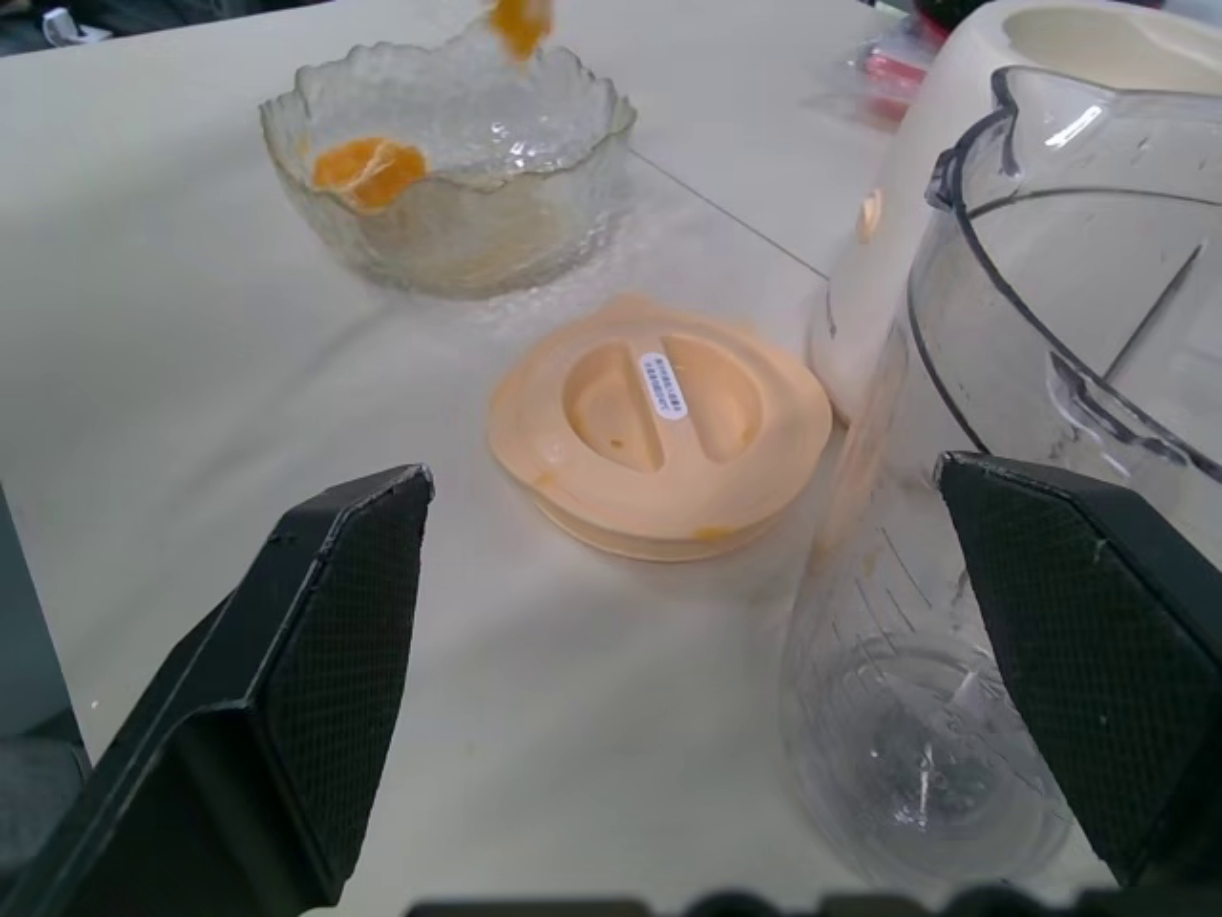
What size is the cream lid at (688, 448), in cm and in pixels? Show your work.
Real size ≈ 12.7 cm
Endpoints: (520, 364), (791, 500)
Apparent size = √((791 - 520)² + (500 - 364)²) = 303 px
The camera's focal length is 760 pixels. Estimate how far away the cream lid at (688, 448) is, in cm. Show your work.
Depth = focal length × real size / apparent size = 760 × 12.7 / 303 = 31.9 cm
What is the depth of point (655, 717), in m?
0.24
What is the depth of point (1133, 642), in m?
0.07
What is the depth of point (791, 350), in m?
0.37
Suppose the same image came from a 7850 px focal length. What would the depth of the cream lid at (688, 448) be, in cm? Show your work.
Depth = focal length × real size / apparent size = 7850 × 12.7 / 303 = 329.0 cm
